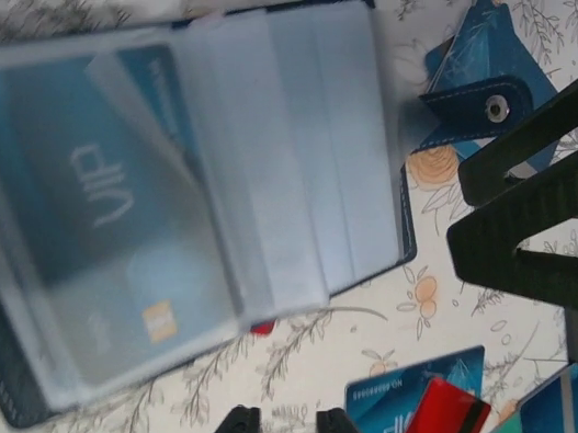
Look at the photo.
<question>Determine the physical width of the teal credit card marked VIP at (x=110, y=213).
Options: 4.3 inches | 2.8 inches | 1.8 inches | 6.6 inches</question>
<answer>1.8 inches</answer>
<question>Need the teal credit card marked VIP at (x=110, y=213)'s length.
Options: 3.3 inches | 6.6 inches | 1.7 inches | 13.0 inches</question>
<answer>3.3 inches</answer>
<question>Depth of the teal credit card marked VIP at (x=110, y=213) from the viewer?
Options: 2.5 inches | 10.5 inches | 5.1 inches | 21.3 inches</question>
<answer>5.1 inches</answer>
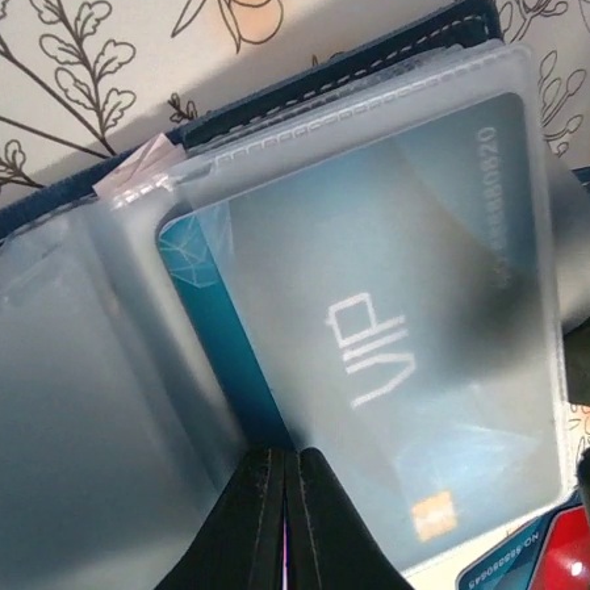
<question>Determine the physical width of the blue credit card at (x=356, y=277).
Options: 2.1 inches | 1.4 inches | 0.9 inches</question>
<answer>2.1 inches</answer>
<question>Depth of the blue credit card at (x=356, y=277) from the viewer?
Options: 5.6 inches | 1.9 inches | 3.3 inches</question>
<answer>3.3 inches</answer>
